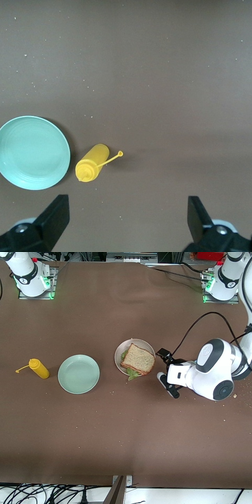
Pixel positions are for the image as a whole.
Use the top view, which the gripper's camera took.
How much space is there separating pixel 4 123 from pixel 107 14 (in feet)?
1.270

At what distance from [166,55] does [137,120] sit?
0.589 feet

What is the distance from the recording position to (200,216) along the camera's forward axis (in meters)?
0.115

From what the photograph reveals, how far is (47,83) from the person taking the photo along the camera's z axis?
538 millimetres

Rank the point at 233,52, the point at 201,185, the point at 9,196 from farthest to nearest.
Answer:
the point at 9,196
the point at 201,185
the point at 233,52

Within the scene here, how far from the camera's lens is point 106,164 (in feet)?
1.838

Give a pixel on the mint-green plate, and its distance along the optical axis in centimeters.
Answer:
(31,152), 56.6 centimeters

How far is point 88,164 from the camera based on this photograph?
16.21 inches

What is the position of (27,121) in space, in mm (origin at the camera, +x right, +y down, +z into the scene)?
(-250, -11, 543)

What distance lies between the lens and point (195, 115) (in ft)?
1.713

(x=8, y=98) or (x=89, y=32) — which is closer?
(x=89, y=32)

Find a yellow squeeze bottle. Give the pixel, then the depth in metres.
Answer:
[92,162], 0.420 metres

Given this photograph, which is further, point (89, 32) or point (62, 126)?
point (62, 126)

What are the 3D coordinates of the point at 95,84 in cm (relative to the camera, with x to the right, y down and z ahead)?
(-7.6, -10.6, 52.9)

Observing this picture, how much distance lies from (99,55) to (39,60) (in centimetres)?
15.2

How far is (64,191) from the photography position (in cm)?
58.2

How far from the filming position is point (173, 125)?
0.530 meters

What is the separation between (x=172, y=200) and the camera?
564mm

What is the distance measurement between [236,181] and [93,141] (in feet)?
1.353
